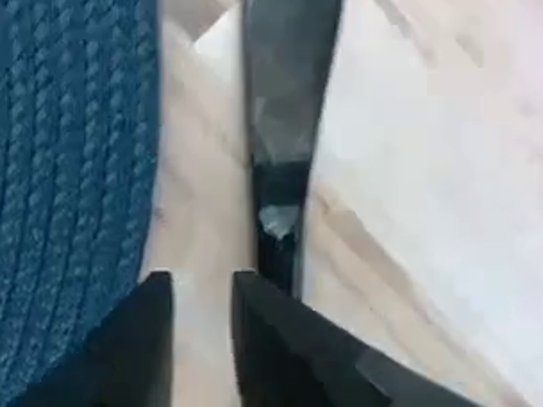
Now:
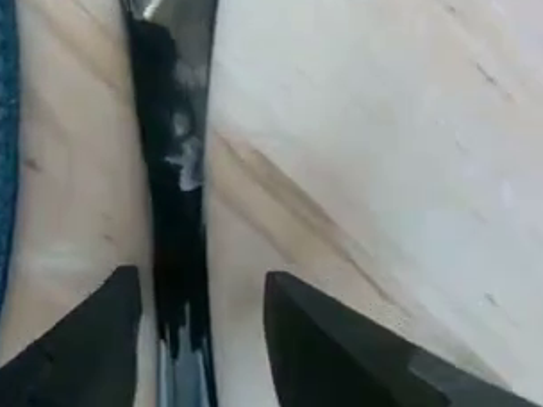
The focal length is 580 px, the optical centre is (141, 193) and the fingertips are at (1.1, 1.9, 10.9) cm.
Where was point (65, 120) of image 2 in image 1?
[191, 178]
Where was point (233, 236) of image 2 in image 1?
[324, 290]
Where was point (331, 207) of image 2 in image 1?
[411, 270]
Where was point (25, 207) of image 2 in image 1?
[152, 251]
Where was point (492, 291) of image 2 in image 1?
out of view
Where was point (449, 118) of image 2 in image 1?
[515, 198]
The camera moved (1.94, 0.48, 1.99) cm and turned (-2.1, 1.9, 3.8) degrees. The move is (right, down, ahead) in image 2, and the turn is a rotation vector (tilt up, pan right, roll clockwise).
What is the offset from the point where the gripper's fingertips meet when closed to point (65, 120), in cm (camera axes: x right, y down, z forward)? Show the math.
In image 1: (191, 178)
Lens distortion: small
With the camera's turn undone = (191, 178) rotated by (2.1, -1.9, -3.8) degrees = (170, 154)
Parallax in x = 170 - 65 = 105 px
Pixels from centre = 170 - 141 = 29 px
Depth = (focal length × move right - pixels from centre × move ahead) / parallax = (580 × 1.94 - 29 × 1.99) / 105 = (1125.2 - 57.71) / 105 = 1067.49 / 105 = 10.2 cm
Right of the camera = (x - centre x) × depth / focal length = (65 - 141) × 10.2 / 580 = -1.3 cm
Down from the camera = (y - centre y) × depth / focal length = (120 - 193) × 10.2 / 580 = -1.3 cm
Offset = (right, down, depth) - fingertips = (-1.3, -1.3, 10.2) - (1.1, 1.9, 10.9) = (-2.4, -3.2, -0.7) cm
If I closed now, would that point be between the fingertips? no
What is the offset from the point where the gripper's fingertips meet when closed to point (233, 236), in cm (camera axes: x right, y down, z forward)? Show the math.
In image 1: (324, 290)
Lens distortion: small
With the camera's turn undone = (324, 290) rotated by (2.1, -1.9, -3.8) degrees = (307, 256)
Parallax in x = 307 - 233 = 74 px
Pixels from centre = 307 - 141 = 166 px
Depth = (focal length × move right - pixels from centre × move ahead) / parallax = (580 × 1.94 - 166 × 1.99) / 74 = (1125.2 - 330.34) / 74 = 794.86 / 74 = 10.7 cm
Right of the camera = (x - centre x) × depth / focal length = (233 - 141) × 10.7 / 580 = 1.7 cm
Down from the camera = (y - centre y) × depth / focal length = (236 - 193) × 10.7 / 580 = 0.8 cm
Offset = (right, down, depth) - fingertips = (1.7, 0.8, 10.7) - (1.1, 1.9, 10.9) = (0.6, -1.1, -0.2) cm
If I closed now, would that point be between the fingertips? maybe
